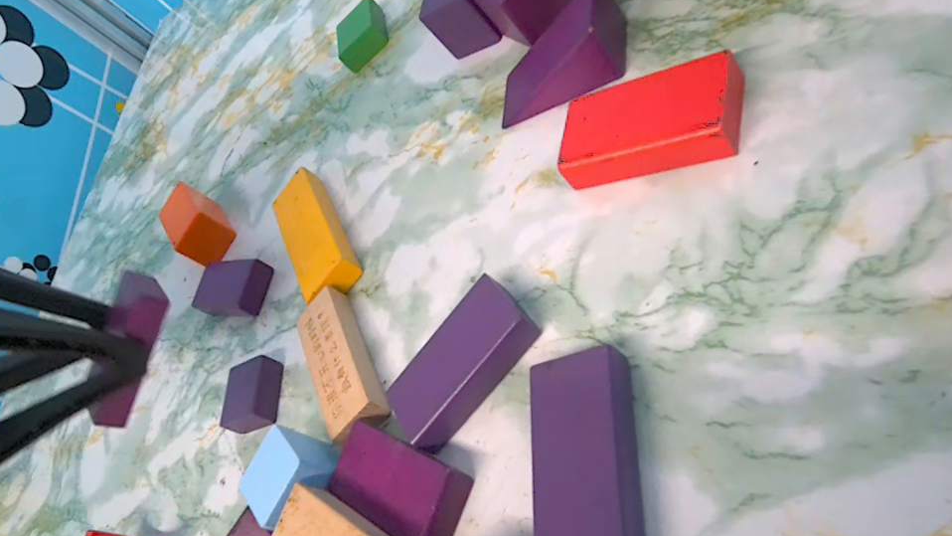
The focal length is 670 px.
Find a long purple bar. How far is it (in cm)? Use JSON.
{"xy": [479, 344], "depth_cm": 23.7}
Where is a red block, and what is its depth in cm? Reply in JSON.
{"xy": [664, 120], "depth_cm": 21.9}
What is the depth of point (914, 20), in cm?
19.3
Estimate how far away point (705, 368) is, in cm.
19.5
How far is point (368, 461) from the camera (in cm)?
25.0
